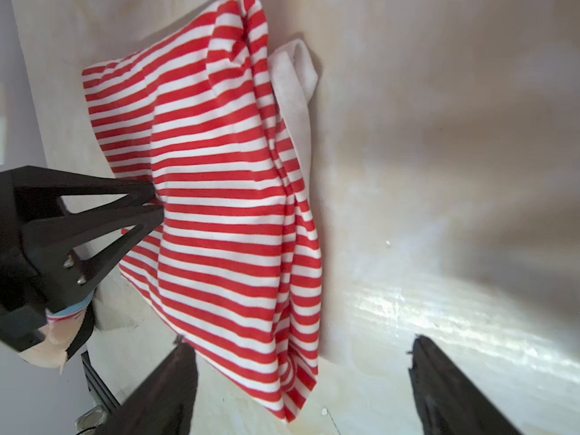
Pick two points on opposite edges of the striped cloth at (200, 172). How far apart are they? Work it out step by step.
True span ≈ 18.9 cm
Opposite edges: (170, 35), (250, 395)
Span in the image = √((250 - 170)² + (395 - 35)²) = 369 px
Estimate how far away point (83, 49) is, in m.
0.326
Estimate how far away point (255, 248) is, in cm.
15.3
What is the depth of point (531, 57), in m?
0.089
